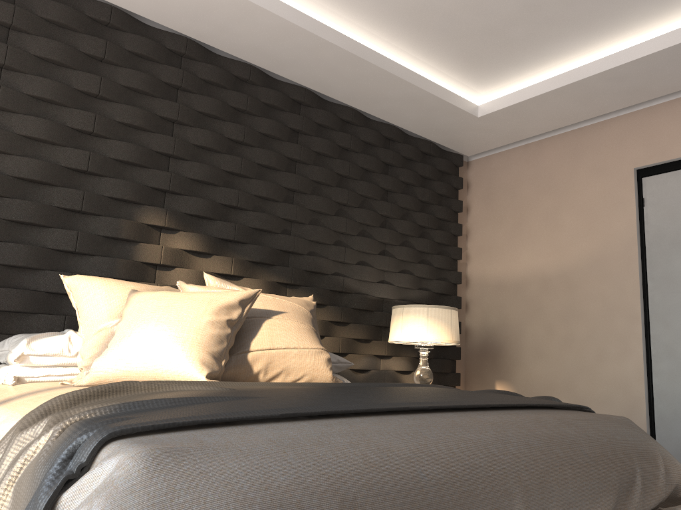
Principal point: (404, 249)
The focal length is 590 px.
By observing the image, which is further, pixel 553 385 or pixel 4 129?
pixel 553 385

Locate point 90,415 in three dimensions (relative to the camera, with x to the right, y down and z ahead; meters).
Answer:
(-0.65, 0.34, 1.20)

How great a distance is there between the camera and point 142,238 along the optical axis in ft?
9.80

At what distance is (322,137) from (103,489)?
3218 millimetres

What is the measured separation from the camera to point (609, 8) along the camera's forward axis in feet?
10.5

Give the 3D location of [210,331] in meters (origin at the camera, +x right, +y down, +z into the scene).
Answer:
(-0.67, 0.28, 2.01)

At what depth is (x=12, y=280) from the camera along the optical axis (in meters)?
2.58

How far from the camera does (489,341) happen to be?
4.59 metres

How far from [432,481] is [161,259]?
90.3 inches

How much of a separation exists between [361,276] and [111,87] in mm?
1853

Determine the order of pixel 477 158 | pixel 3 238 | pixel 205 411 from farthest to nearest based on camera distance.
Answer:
pixel 477 158 → pixel 3 238 → pixel 205 411

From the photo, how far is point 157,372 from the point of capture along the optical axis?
1914 mm

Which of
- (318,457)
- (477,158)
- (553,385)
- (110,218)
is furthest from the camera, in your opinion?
(477,158)

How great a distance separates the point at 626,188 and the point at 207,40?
281 centimetres

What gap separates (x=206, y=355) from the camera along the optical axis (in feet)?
6.39

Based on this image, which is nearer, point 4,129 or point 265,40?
point 4,129

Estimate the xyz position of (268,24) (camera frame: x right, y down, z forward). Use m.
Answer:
(-0.73, -1.21, 3.14)

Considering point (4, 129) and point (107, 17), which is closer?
point (4, 129)

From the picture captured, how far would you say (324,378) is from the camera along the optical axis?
235 cm

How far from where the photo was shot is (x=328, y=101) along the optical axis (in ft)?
13.1

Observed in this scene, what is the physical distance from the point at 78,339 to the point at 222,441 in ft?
5.26

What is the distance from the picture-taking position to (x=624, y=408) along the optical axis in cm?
373

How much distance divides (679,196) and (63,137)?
352cm
